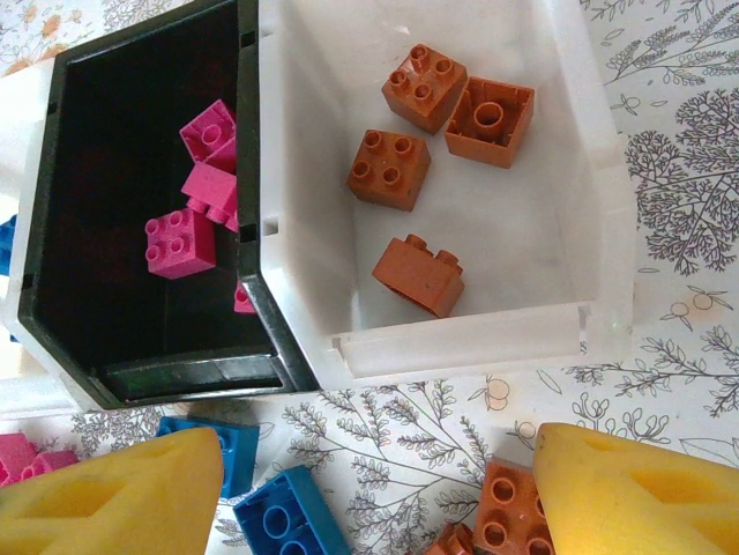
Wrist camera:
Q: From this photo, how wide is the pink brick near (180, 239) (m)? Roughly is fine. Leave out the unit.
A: 0.04
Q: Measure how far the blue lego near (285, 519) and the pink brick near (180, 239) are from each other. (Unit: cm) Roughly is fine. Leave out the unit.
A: 15
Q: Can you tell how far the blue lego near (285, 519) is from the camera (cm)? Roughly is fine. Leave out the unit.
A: 20
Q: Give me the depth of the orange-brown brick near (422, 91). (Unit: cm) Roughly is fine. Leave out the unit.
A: 22
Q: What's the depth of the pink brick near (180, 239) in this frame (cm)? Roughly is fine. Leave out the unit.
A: 24
